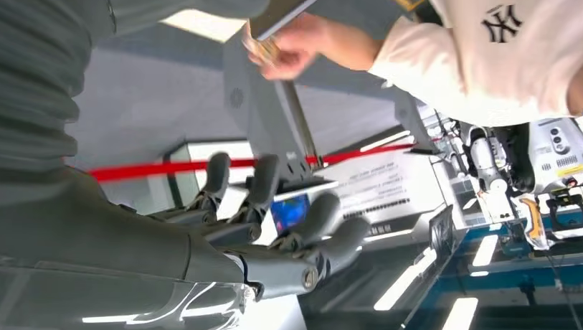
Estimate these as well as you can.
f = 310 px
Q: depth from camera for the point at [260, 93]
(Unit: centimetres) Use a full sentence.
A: The distance from the camera to the point at [260, 93] is 148.7 cm.
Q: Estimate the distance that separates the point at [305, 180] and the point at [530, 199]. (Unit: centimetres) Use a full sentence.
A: The straight-line distance between the point at [305, 180] and the point at [530, 199] is 121.4 cm.
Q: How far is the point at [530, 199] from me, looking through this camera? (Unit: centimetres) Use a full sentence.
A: The z-distance from the camera to the point at [530, 199] is 163.4 cm.
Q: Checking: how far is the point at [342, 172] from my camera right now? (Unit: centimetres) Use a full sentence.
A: The z-distance from the camera to the point at [342, 172] is 671.6 cm.
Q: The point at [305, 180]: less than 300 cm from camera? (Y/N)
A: Y
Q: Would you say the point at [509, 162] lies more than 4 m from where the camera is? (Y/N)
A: N
